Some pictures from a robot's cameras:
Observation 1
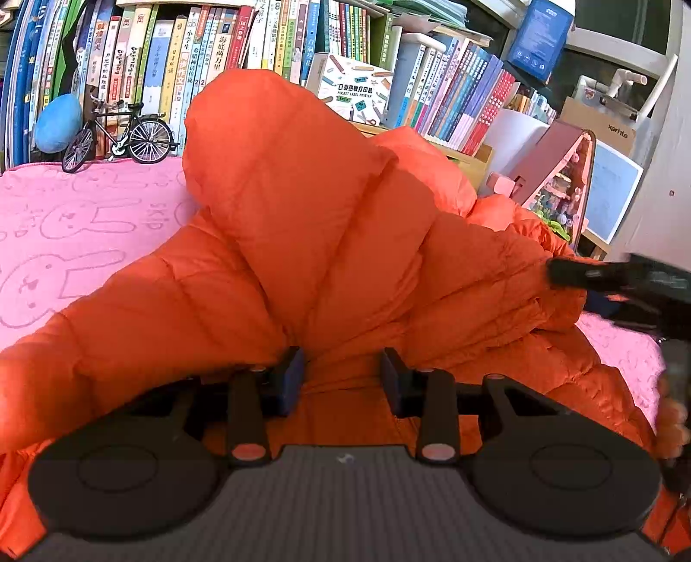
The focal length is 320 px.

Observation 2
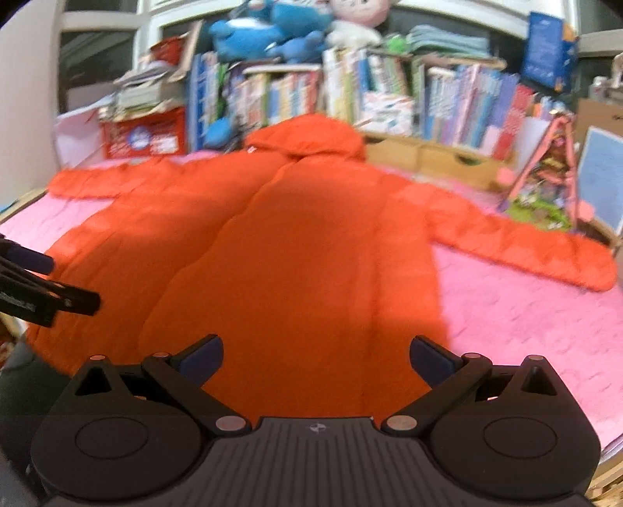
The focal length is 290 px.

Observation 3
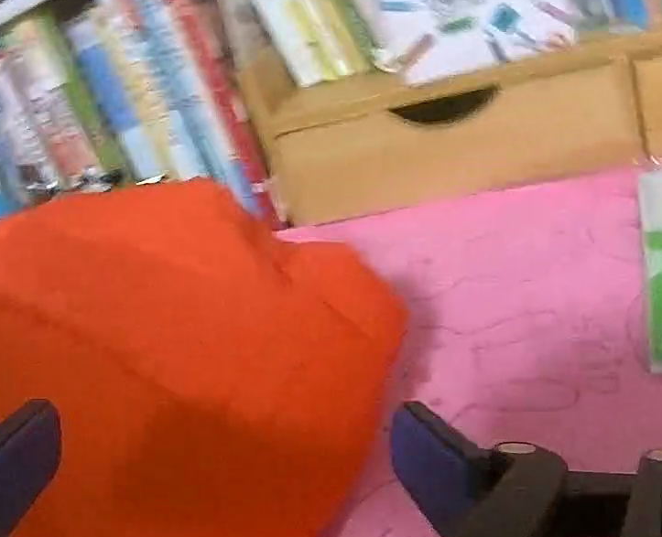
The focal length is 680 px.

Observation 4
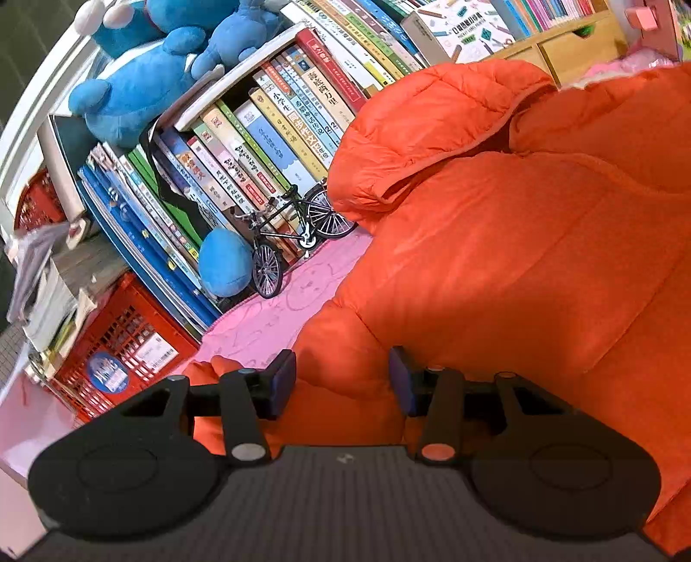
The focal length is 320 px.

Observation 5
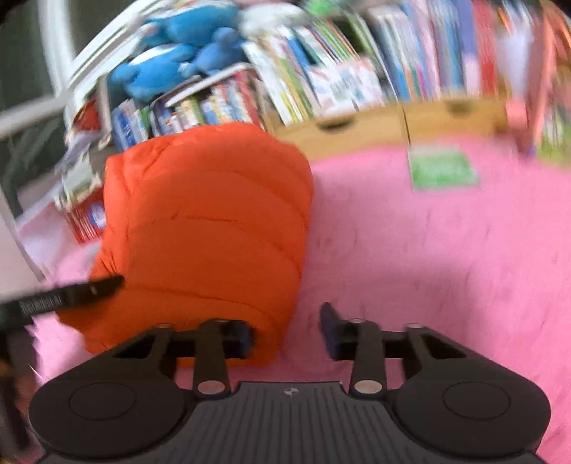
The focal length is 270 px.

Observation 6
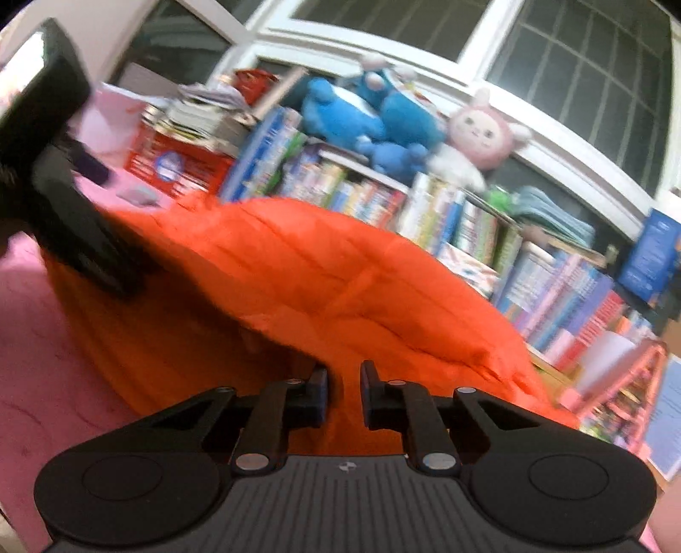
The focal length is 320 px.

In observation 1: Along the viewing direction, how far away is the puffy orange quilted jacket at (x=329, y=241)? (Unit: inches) 5.4
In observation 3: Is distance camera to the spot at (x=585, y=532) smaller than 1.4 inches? no
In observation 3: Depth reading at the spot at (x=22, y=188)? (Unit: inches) 21.1
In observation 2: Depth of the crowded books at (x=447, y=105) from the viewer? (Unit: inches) 21.7
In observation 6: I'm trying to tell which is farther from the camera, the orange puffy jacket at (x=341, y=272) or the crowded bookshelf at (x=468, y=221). crowded bookshelf
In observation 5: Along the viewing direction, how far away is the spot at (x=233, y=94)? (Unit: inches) 18.4
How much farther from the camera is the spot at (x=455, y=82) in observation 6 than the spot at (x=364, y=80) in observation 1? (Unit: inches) 9.4
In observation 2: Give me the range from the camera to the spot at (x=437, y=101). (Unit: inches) 21.9
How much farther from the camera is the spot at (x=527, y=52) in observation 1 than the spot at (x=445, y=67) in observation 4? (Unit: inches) 7.1
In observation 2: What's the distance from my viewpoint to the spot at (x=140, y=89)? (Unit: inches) 23.2
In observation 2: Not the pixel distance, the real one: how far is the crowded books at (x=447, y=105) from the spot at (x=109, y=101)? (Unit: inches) 38.8
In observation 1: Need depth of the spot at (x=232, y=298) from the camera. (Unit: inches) 4.6
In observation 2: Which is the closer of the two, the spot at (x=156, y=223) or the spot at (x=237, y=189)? spot at (x=156, y=223)
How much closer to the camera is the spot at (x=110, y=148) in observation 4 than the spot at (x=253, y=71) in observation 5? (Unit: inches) 6.0
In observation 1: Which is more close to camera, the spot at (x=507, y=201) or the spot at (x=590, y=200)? spot at (x=507, y=201)
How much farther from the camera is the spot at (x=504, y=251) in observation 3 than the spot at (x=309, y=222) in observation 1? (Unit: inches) 10.1
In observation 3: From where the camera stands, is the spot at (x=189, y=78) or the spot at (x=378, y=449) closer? spot at (x=378, y=449)
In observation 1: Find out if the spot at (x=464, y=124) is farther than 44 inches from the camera no
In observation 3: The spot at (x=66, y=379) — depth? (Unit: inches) 8.3
